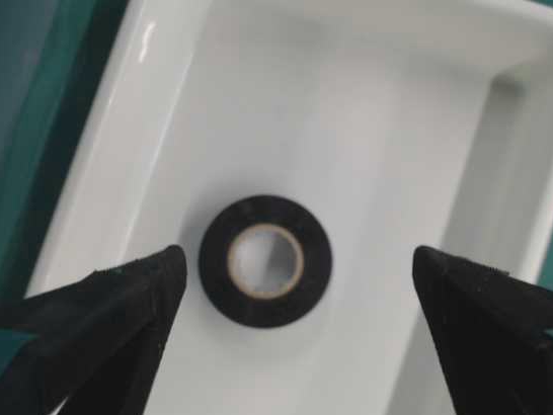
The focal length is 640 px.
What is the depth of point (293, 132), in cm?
34.6
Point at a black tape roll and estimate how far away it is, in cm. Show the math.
Pixel: (250, 311)
Opposite edges: (199, 261), (331, 261)
Apparent size = 331 - 199 = 132 px
True size ≈ 6.6 cm
Distance from the camera = focal length × true size / apparent size = 640 × 6.6 / 132 = 32.0 cm
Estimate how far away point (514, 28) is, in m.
0.313
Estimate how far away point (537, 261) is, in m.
0.297
